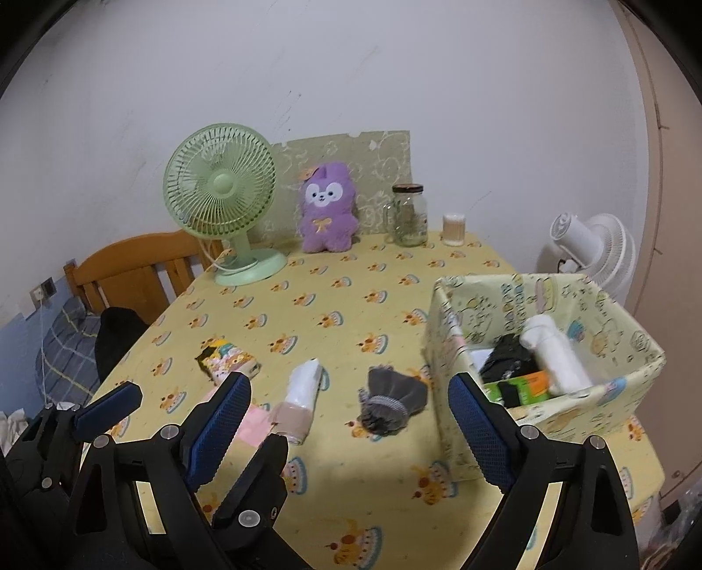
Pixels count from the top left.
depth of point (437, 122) 56.1 centimetres
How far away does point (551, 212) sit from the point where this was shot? 64.3 centimetres
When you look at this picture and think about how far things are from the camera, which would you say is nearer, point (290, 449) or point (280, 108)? Point (290, 449)
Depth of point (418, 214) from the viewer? 57.6 centimetres
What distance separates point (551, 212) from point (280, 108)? 85.1 centimetres
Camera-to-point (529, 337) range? 20.3 centimetres
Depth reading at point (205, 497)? 16.3 centimetres
